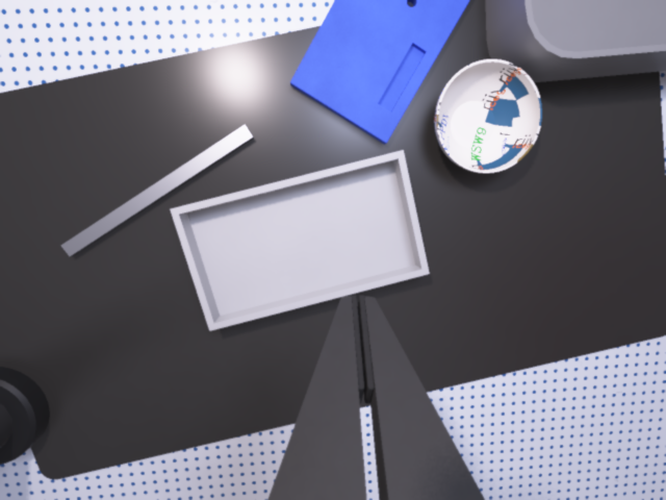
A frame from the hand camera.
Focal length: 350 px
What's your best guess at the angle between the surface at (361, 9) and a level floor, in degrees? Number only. 0
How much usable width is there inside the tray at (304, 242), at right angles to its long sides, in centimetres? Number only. 10
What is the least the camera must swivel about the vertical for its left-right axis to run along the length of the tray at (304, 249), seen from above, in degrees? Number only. 14
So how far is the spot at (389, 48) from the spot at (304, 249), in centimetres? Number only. 19
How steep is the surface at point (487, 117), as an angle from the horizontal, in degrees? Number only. 1
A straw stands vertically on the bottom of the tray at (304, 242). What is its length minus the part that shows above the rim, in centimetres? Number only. 2
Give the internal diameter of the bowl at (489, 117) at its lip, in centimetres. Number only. 9
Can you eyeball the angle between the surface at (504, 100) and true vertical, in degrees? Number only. 49
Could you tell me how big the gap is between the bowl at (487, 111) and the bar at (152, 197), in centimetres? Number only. 16
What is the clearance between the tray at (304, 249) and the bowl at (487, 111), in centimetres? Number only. 3
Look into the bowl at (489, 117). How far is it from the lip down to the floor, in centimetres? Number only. 3
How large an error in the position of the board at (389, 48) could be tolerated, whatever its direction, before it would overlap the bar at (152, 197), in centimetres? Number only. 5
